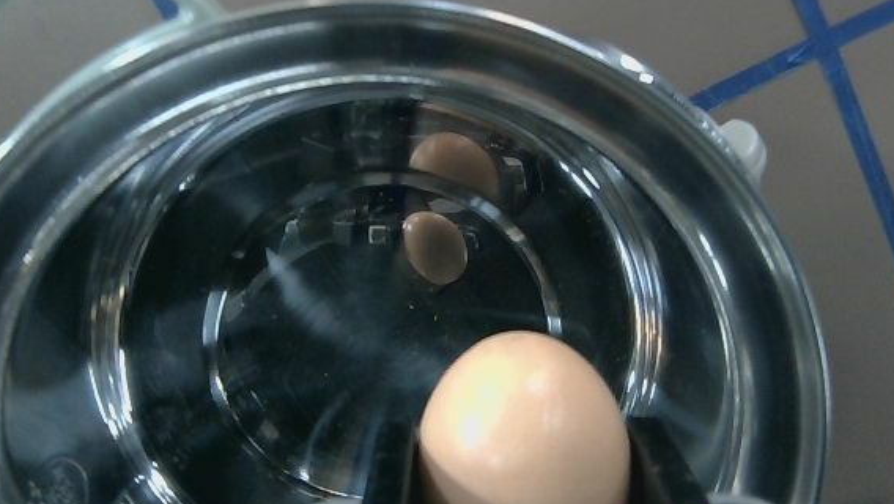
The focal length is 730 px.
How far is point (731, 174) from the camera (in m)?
0.183
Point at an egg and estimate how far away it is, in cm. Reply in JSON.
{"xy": [523, 426], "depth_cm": 13.2}
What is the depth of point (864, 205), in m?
0.330
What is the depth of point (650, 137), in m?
0.186
